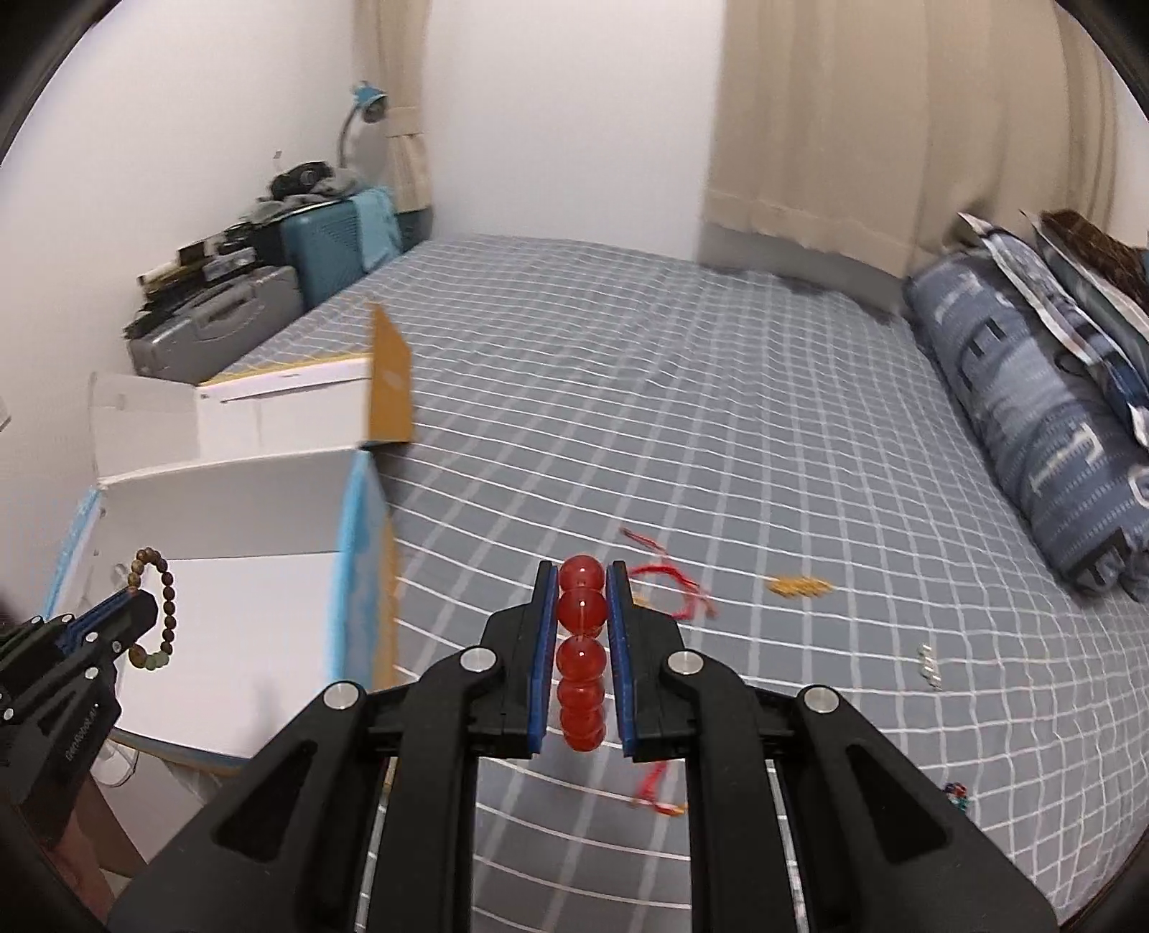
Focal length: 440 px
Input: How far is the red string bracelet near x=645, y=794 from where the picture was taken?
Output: About 0.231 meters
